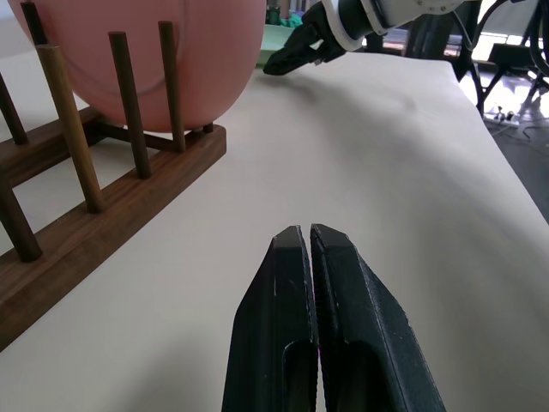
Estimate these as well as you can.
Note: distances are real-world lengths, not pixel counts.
I want to know how far pixel x=461, y=279 is from pixel x=153, y=201. About 0.188 meters.
Find the difference in distance from the camera, pixel x=461, y=279 versus pixel x=31, y=301. About 0.036 meters.
Does pixel x=153, y=201 lie farther from the camera than pixel x=408, y=280? Reply YES or NO. YES.
camera to pixel x=141, y=181 distance pls About 0.219 meters.
Hey, which is nearer the camera, pixel x=226, y=262 or pixel x=38, y=32? Pixel x=226, y=262.
Find the real distance, not the image one, between pixel x=31, y=301 and pixel x=226, y=262. About 0.090 meters.
